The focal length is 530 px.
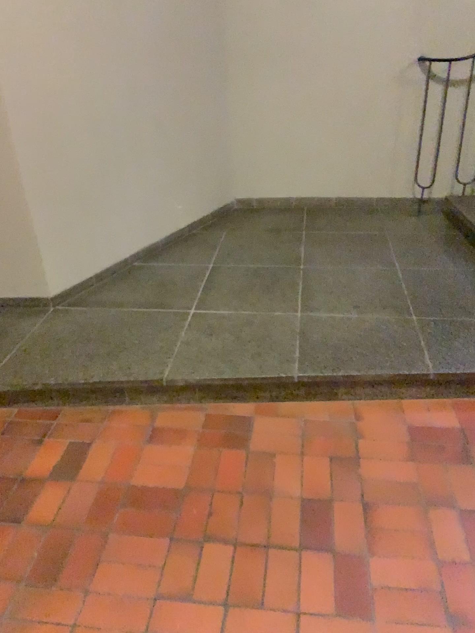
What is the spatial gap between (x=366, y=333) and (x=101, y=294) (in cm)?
143

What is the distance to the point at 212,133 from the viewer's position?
3742 mm

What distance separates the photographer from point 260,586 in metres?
1.53

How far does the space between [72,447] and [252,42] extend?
294 cm

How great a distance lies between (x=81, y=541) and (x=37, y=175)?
167cm

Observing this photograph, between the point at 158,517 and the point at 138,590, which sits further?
the point at 158,517

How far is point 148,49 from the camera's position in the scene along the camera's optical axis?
118 inches

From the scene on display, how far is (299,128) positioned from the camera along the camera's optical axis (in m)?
3.88

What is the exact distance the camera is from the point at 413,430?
207cm

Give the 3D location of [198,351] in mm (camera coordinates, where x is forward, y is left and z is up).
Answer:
(2365, 172, -185)

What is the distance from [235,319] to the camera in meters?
2.60

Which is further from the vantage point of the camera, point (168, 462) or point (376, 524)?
point (168, 462)

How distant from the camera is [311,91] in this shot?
3.74 meters

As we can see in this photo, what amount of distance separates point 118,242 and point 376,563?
7.32ft

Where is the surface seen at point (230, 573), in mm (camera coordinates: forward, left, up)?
(1569, 19, -781)

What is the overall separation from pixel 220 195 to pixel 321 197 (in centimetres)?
79

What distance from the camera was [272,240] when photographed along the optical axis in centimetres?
351

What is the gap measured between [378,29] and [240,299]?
7.05ft

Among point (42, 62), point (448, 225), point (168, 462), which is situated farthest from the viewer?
point (448, 225)

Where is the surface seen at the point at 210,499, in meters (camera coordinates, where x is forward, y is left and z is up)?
(1.82, 0.09, -0.65)

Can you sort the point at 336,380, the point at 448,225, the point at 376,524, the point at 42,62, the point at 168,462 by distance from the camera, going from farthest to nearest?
the point at 448,225 → the point at 42,62 → the point at 336,380 → the point at 168,462 → the point at 376,524

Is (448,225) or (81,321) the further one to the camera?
(448,225)

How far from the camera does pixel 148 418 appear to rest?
2.21m
